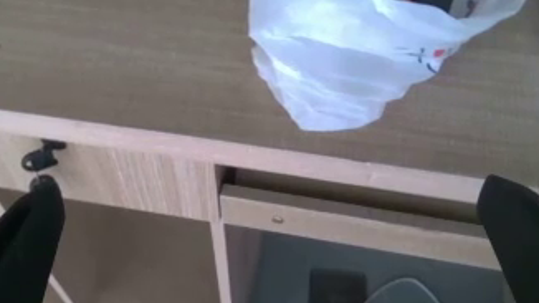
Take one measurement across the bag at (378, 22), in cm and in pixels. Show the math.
Physical size ≈ 16.6 cm
Edges: (250, 22), (496, 22)
Size in pixels = 496 - 250 = 246 px
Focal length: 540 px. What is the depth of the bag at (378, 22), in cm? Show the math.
Depth = focal length × physical size / size in pixels = 540 × 16.6 / 246 = 36.4 cm
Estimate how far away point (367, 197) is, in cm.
48.3
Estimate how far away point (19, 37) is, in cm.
47.4
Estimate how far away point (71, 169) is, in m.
0.508
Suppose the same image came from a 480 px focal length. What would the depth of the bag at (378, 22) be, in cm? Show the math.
Depth = focal length × physical size / size in pixels = 480 × 16.6 / 246 = 32.4 cm
